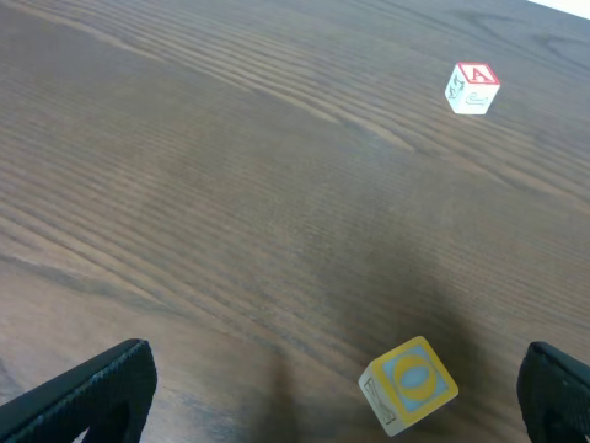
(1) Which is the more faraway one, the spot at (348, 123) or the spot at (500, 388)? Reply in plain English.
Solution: Between the spot at (500, 388) and the spot at (348, 123), the one that lies farther from the camera is the spot at (348, 123).
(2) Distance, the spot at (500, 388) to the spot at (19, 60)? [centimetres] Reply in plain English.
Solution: The distance of the spot at (500, 388) from the spot at (19, 60) is about 40.2 cm.
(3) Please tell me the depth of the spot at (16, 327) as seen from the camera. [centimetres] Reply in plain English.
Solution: The z-distance from the camera to the spot at (16, 327) is 20.5 cm.
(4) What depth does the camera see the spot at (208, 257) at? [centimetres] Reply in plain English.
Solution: The spot at (208, 257) appears at a camera distance of 23.3 cm.
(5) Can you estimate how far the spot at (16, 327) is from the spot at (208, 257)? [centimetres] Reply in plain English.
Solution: The distance of the spot at (208, 257) from the spot at (16, 327) is about 9.5 cm.
